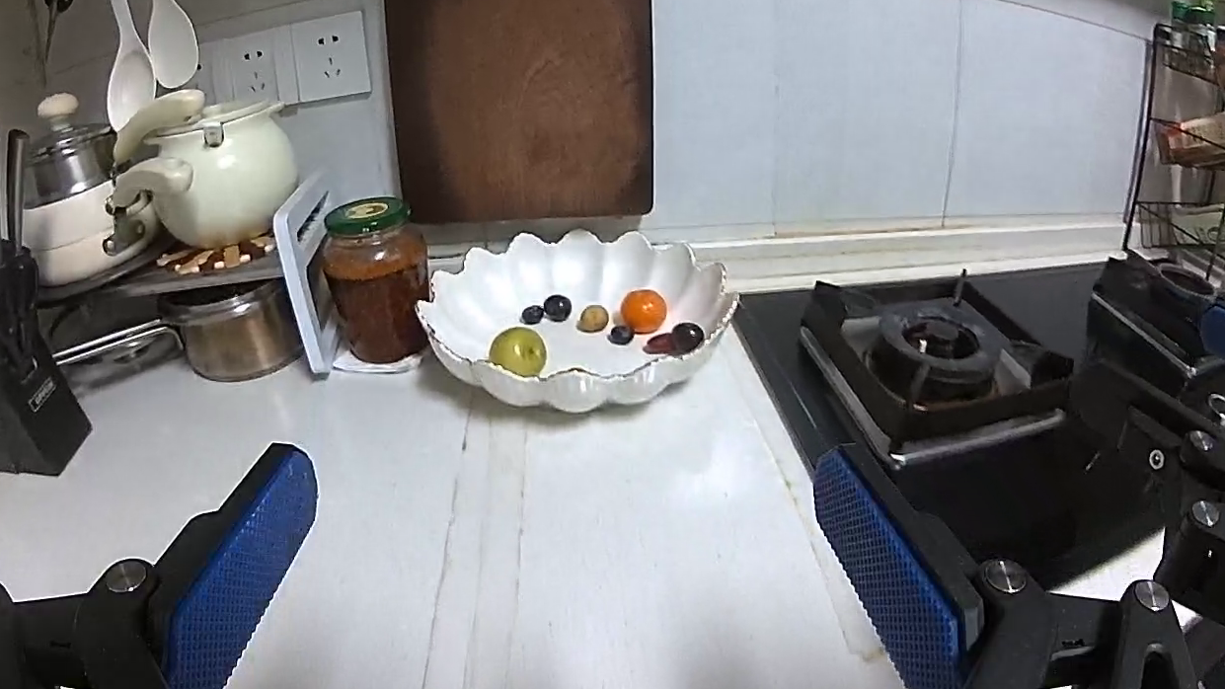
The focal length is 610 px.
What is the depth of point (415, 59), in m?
0.575
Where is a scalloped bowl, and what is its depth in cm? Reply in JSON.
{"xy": [475, 301], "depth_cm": 60.6}
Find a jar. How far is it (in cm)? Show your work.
Pixel: (376, 257)
Endpoints: (331, 295), (427, 265)
Apparent size = √((427 - 331)² + (295 - 265)²) = 101 px
True size ≈ 9.4 cm
Depth = focal length · true size / apparent size = 610 · 9.4 / 101 = 56.8 cm
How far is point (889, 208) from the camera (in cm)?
68.4
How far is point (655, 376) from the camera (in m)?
0.439
